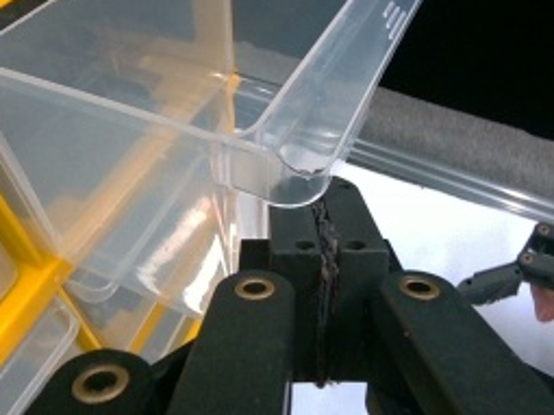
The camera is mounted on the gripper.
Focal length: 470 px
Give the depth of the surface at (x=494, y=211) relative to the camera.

roughly 45.3 cm

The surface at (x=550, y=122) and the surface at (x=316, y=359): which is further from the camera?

the surface at (x=550, y=122)

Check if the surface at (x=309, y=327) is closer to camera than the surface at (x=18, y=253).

yes

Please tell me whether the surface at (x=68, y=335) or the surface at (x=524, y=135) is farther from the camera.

the surface at (x=524, y=135)

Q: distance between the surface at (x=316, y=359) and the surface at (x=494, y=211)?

roughly 41.7 cm

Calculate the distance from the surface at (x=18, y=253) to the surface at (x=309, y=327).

roughly 10.5 cm

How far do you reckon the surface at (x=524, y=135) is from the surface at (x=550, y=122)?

roughly 8.9 cm

